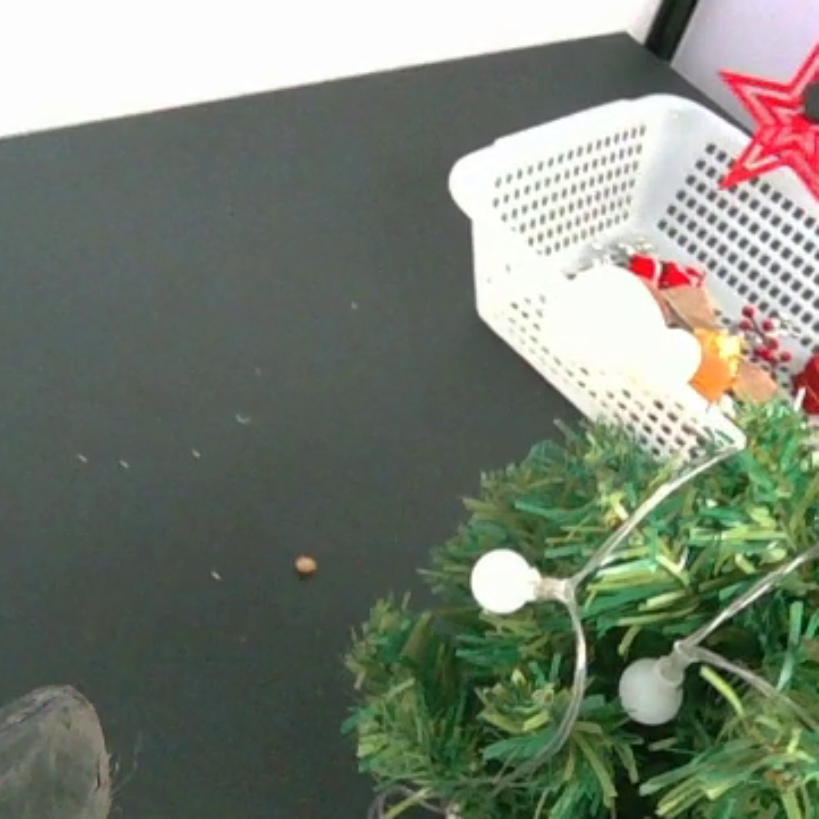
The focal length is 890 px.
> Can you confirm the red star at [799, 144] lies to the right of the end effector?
Yep.
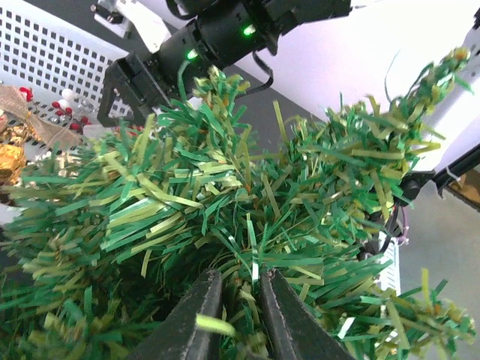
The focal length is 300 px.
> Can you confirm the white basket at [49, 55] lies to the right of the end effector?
Nope.
